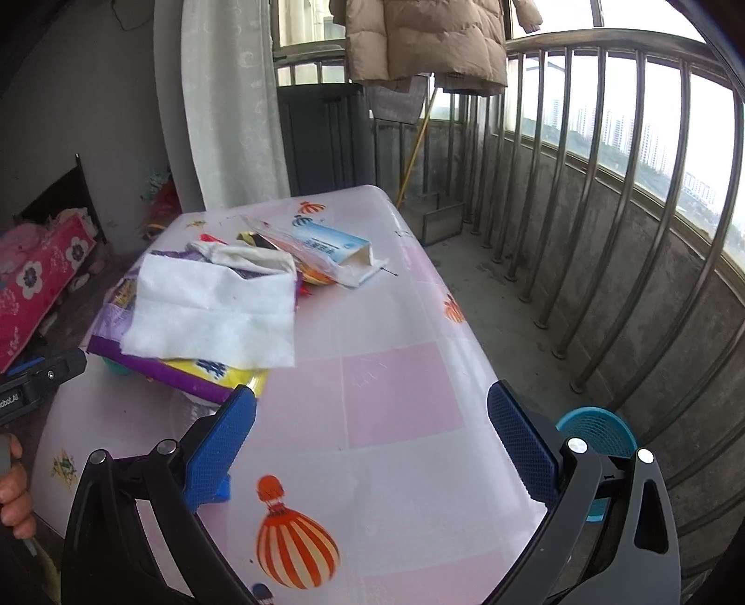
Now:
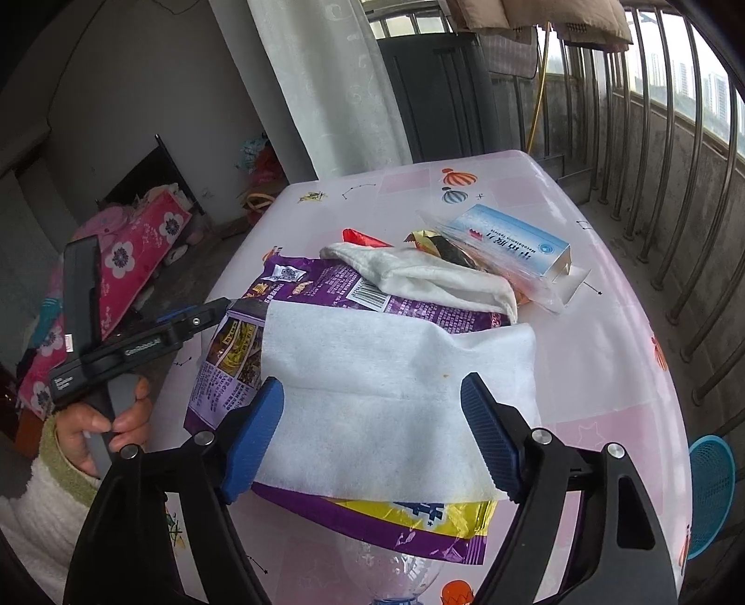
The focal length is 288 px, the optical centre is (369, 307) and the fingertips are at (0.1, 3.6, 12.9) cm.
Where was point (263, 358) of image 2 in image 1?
[138, 287]
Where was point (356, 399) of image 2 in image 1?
[184, 309]
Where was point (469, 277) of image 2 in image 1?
[263, 251]
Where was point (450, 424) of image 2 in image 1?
[234, 325]
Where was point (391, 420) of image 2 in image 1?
[201, 320]
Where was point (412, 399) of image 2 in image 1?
[215, 310]
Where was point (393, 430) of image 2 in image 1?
[201, 326]
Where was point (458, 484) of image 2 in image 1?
[235, 355]
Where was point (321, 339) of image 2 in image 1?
[168, 271]
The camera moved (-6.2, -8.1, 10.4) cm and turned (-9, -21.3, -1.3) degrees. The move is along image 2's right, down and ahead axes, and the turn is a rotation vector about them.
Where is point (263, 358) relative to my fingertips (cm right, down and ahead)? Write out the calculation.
In image 1: (138, 287)
Lens distortion: too large to triangulate
Depth by eye ≈ 12.1 cm
Right of the camera ≈ -4.7 cm
Down from the camera ≈ 2.3 cm
From the fingertips = (right, down, depth) - fingertips = (-4.7, 2.3, 12.1) - (0.1, 3.6, 12.9) = (-4.8, -1.3, -0.8) cm
Would closing now pinch that exact spot? maybe
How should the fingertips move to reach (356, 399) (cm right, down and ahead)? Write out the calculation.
In image 1: (184, 309)
Lens distortion: noticeable, but triangulation still works here
Without the rotation = (184, 309) rotated by (9, 21.3, 1.3) degrees = (310, 263)
Disparity in y = 263 - 399 = -136 px
Pixels from centre = 263 - 307 = -44 px
Depth = (focal length * move down - pixels from centre * move ahead) / disparity = (288 * (-8.1) - (-44) * 10.4) / (-136) = (-2332.8 - (-457.6)) / (-136) = -1875.2 / (-136) = 13.8 cm
Right of the camera ≈ -0.6 cm
Down from the camera ≈ 4.6 cm
From the fingertips = (right, down, depth) - fingertips = (-0.6, 4.6, 13.8) - (0.1, 3.6, 12.9) = (-0.7, 1.0, 0.9) cm
Would closing now pinch that exact spot? maybe
